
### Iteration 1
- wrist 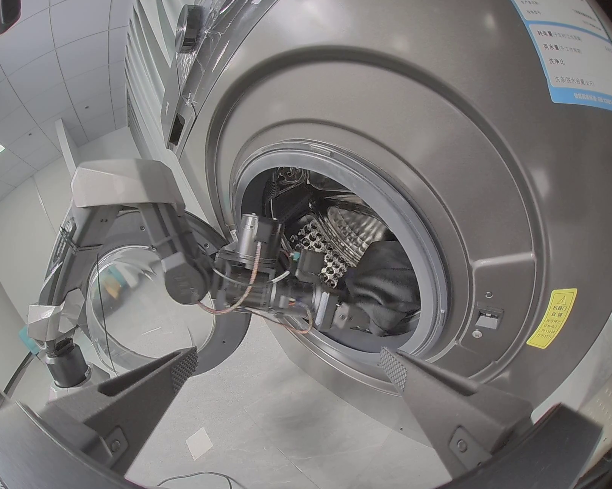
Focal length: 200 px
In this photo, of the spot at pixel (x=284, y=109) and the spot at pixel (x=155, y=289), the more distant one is the spot at pixel (x=155, y=289).
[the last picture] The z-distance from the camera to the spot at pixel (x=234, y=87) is 153 millimetres.

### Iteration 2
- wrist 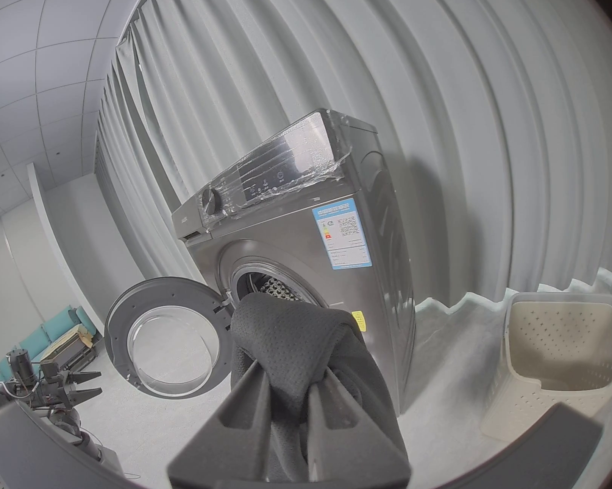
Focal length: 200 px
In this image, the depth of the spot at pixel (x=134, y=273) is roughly 3216 millimetres.

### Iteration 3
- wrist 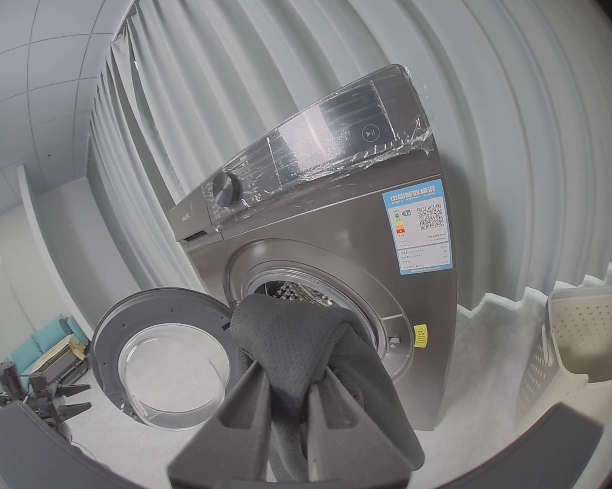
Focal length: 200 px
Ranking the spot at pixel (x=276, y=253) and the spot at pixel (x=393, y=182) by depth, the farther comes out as the spot at pixel (x=276, y=253).
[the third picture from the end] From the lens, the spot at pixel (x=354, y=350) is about 286 millimetres away.
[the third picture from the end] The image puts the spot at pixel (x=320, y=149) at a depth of 144 millimetres.
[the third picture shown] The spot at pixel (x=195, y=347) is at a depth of 424 millimetres.
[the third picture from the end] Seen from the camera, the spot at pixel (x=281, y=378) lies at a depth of 598 millimetres.
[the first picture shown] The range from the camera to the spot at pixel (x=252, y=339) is 811 millimetres.
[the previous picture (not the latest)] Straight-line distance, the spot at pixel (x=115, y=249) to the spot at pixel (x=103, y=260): 343 millimetres.
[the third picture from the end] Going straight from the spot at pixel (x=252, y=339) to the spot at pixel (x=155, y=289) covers 592 millimetres.
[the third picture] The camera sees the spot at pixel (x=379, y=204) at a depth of 228 millimetres.
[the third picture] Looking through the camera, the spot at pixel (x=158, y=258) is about 1703 millimetres away.
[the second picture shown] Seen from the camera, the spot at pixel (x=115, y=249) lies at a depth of 2959 millimetres.
